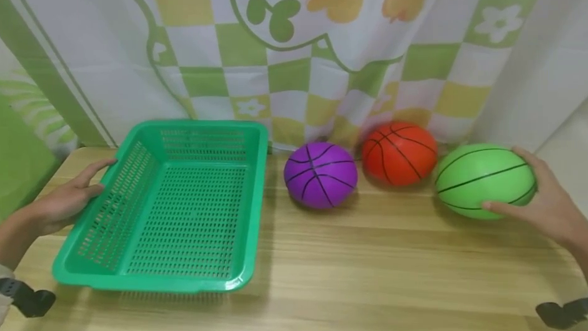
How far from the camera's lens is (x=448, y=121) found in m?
0.581

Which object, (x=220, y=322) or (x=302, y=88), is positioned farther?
(x=302, y=88)

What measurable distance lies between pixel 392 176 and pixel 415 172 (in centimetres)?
3.7

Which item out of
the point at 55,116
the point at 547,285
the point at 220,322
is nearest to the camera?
the point at 220,322

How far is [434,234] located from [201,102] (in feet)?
1.593

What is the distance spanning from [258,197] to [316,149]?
0.431 feet

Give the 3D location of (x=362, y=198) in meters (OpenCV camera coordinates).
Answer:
(0.131, 0.071, 0.589)

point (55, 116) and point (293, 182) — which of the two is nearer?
point (293, 182)

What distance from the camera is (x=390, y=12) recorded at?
39.3 cm

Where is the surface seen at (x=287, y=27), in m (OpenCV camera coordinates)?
(-0.010, -0.219, 0.433)

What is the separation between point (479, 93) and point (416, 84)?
0.324ft

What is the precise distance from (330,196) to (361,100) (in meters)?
0.190

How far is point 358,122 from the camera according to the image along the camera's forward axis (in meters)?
0.560

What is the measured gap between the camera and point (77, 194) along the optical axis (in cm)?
40.8

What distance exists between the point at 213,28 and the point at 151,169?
330 millimetres

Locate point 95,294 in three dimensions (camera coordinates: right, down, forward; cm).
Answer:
(-31.2, 22.4, 45.4)

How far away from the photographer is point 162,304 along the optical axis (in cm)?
45.0

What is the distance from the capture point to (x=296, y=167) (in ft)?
1.678

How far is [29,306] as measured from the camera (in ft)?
1.110

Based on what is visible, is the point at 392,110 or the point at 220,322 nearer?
the point at 220,322

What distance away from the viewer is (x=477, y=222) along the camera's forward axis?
54.5 cm

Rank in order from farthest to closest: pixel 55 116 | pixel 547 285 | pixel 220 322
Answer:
pixel 55 116, pixel 547 285, pixel 220 322

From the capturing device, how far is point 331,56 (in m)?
0.474
